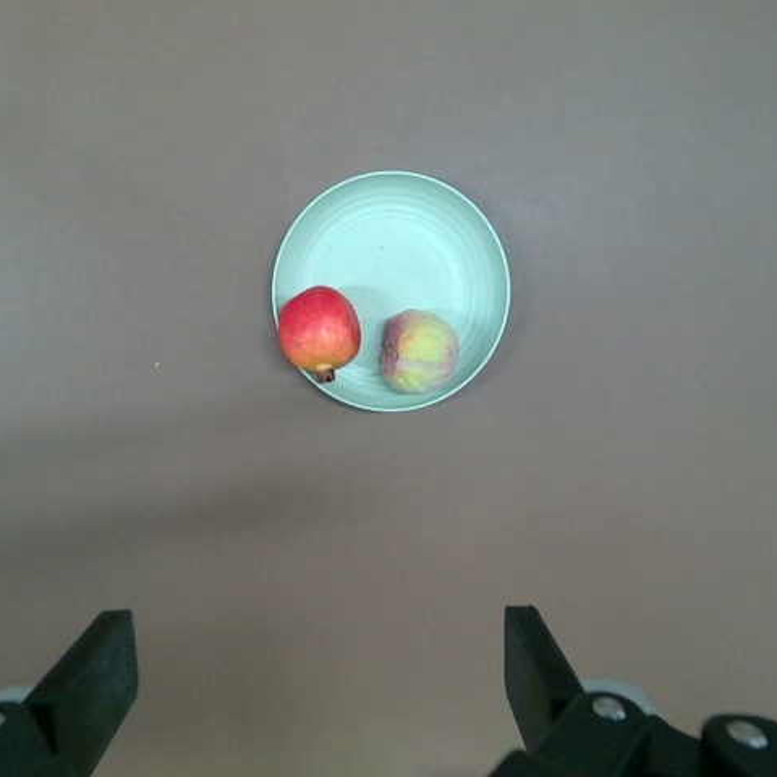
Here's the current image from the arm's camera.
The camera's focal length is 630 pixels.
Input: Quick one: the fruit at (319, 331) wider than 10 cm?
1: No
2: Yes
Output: 1
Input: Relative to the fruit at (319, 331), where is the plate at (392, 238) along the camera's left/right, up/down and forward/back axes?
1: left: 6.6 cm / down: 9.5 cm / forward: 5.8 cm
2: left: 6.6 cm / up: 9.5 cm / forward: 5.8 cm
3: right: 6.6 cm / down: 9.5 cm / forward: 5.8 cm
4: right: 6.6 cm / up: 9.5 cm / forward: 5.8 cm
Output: 4
